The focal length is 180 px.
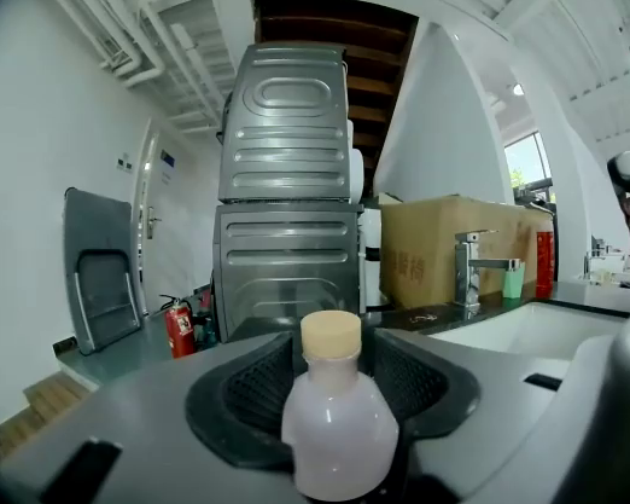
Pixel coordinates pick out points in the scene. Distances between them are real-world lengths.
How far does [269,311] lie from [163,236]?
1.898 m

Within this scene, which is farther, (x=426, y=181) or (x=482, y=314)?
(x=426, y=181)

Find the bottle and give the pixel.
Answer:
(337, 423)

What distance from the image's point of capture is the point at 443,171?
1063 mm

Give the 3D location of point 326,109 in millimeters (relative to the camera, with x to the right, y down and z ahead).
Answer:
(38, -562, 604)

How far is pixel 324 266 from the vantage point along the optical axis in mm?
624

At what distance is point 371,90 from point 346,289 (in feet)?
5.646

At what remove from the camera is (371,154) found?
189.3cm

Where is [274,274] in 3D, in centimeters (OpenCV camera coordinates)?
(-13.8, 7.9, 61.5)

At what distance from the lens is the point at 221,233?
598mm

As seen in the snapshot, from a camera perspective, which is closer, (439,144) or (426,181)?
(439,144)

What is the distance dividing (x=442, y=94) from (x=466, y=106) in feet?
0.983

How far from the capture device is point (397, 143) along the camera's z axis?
5.469 feet

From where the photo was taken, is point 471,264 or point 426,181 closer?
point 471,264

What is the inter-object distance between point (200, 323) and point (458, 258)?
4.263 feet

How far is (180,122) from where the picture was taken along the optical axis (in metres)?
1.694

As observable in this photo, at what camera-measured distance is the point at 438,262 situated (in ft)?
1.531

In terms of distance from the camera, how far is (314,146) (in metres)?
0.607
